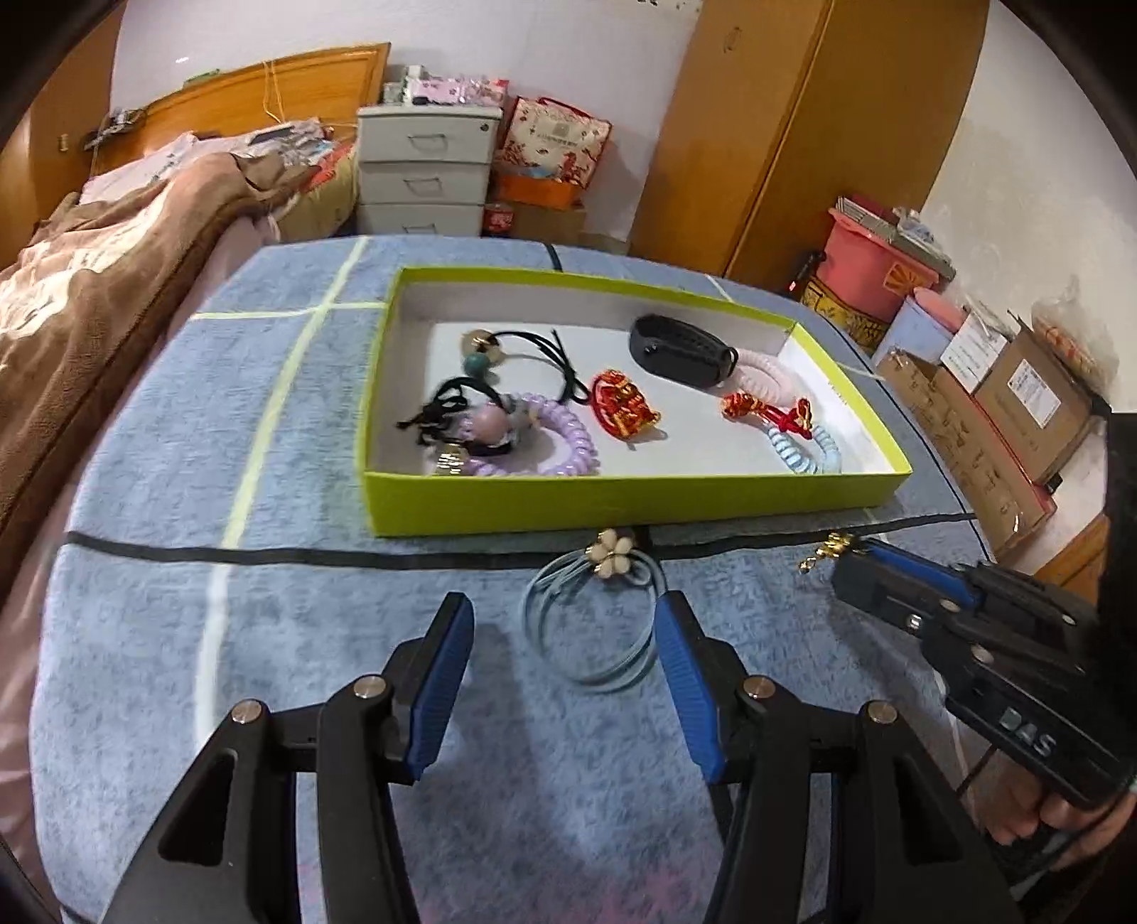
Input: Rotating the image by a half turn, which half holds the pink bin near column 866, row 271, left or right?
Output: left
Input: A card covers exactly one half of the image, left or right. Which half must it be if the part of the pink bin near column 866, row 271 is showing?
Output: left
